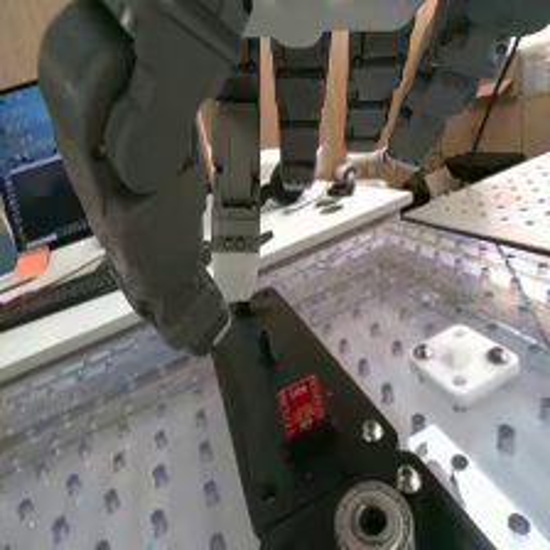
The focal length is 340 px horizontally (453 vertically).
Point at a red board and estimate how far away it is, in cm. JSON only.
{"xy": [300, 403], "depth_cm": 15.6}
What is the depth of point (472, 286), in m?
0.24
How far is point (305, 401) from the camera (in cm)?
15.6
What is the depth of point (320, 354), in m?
0.21
